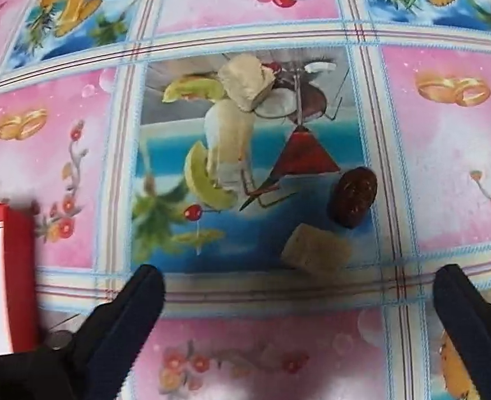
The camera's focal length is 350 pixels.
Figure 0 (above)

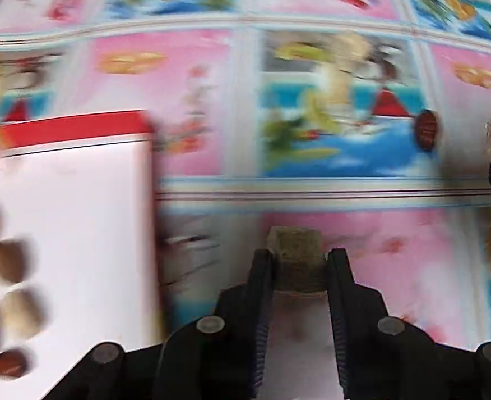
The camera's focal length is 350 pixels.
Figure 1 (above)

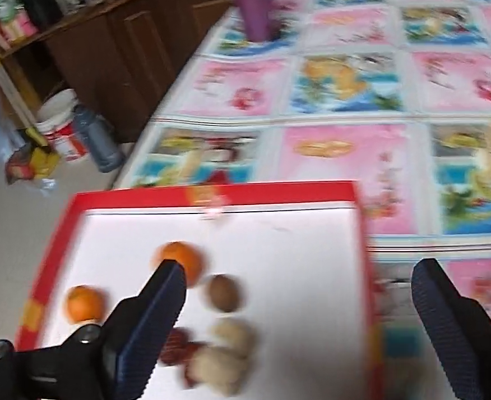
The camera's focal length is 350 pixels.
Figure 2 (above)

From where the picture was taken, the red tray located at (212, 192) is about twenty-seven centimetres away.
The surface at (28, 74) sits one hundred sixty-four centimetres from the camera.
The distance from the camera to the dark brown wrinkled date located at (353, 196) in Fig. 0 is fifteen centimetres.
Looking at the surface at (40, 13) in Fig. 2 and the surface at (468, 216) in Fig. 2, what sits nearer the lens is the surface at (468, 216) in Fig. 2.
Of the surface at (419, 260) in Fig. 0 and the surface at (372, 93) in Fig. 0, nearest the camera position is the surface at (419, 260) in Fig. 0.
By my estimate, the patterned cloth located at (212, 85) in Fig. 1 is twenty-three centimetres from the camera.
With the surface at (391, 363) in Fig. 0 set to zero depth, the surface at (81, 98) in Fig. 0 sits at six centimetres.
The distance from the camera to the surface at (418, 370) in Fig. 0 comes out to fourteen centimetres.
